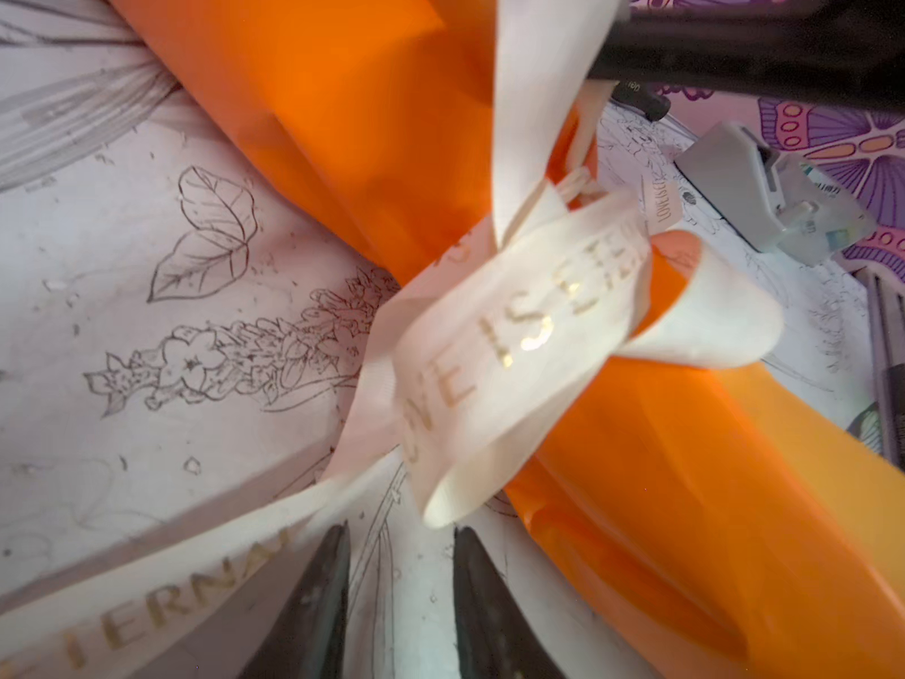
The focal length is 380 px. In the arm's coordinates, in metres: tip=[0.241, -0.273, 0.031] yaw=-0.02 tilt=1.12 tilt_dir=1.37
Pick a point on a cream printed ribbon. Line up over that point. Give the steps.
Cream printed ribbon: at (498, 333)
Going straight down, the gripper lands at: (366, 563)
Gap right in the image ≈ -0.003 m
Gap up in the image ≈ 0.024 m
Image right, in the arm's axes = (cos(yaw), sin(yaw)) = (cos(-0.02), sin(-0.02)) = (1.000, -0.020)
Image up, in the arm's axes = (-sin(yaw), cos(yaw)) = (0.020, 1.000)
Move = gap right · image right + gap up · image up = -0.003 · (1.000, -0.020) + 0.024 · (0.020, 1.000) = (-0.003, 0.024) m
Goal = tip + move = (0.241, -0.273) + (-0.003, 0.024) = (0.238, -0.249) m
Distance to move = √((-0.003)² + 0.024²) = 0.024 m
Lined up already (within 0.02 m)? 0.024 ≥ 0.02, so no
